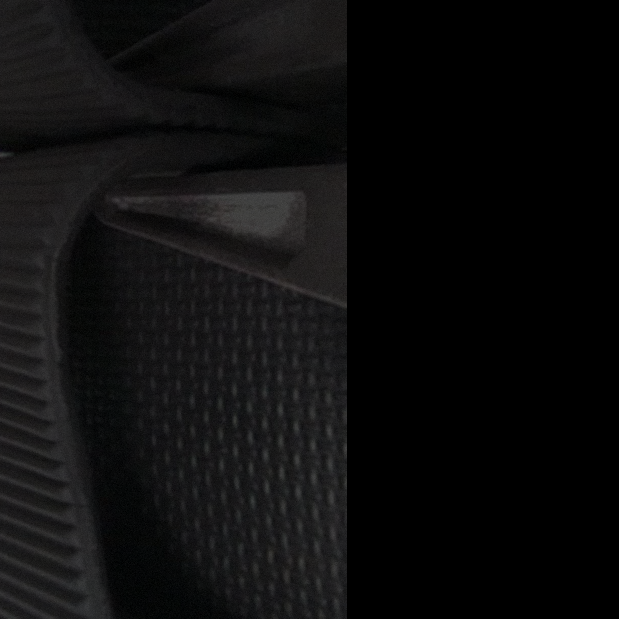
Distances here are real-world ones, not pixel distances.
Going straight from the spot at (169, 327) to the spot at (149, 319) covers 0.4 centimetres.
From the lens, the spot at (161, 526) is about 12.7 centimetres away.
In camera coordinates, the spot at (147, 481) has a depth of 13.5 centimetres.
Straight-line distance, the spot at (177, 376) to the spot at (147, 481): 2.2 centimetres.
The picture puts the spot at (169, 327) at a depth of 12.6 centimetres.
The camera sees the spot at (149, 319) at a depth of 12.8 centimetres.
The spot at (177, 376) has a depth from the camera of 13.0 centimetres.
